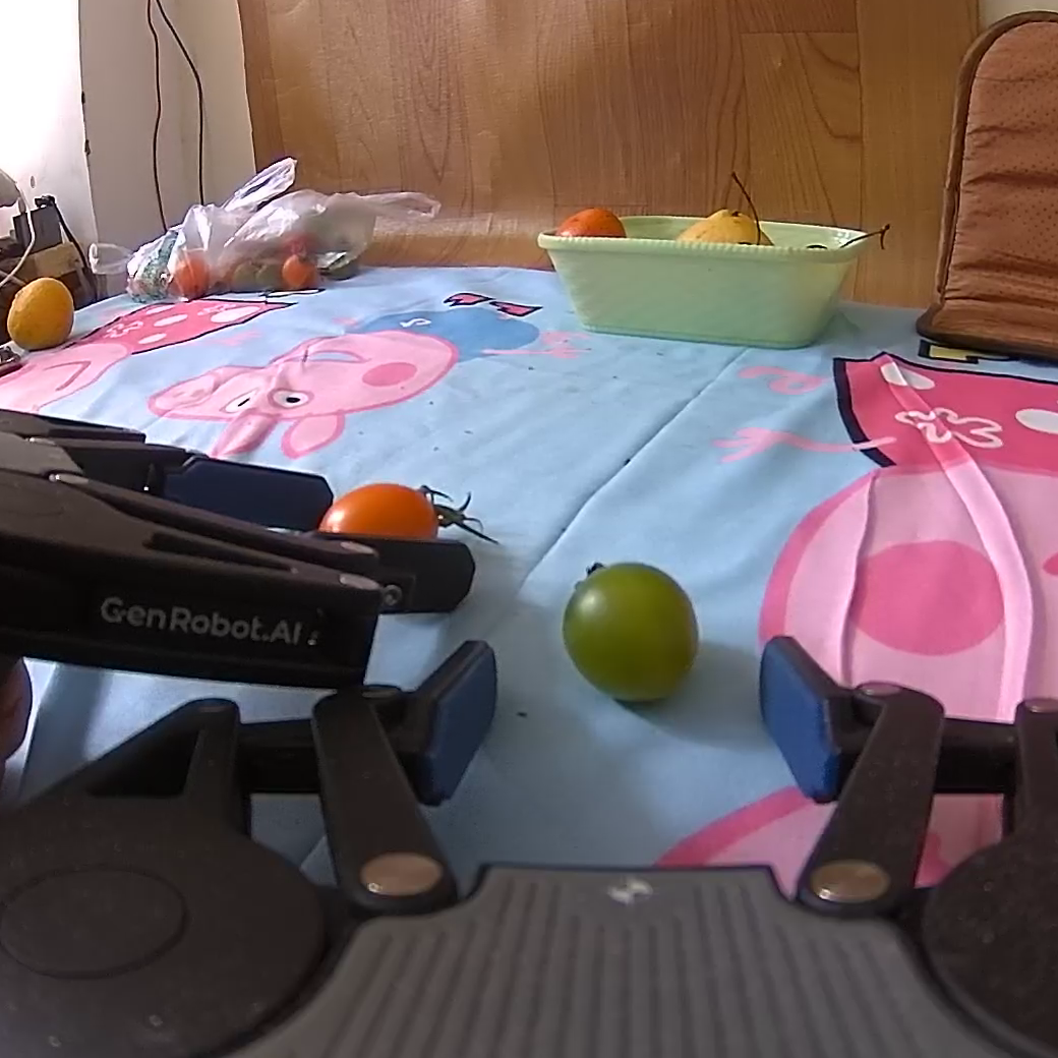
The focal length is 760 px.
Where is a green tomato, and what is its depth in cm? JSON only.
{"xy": [632, 631], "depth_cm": 15.0}
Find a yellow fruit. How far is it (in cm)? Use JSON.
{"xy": [42, 311], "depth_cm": 47.0}
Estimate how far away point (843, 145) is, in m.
0.506
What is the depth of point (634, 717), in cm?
15.4
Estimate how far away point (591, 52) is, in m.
0.540
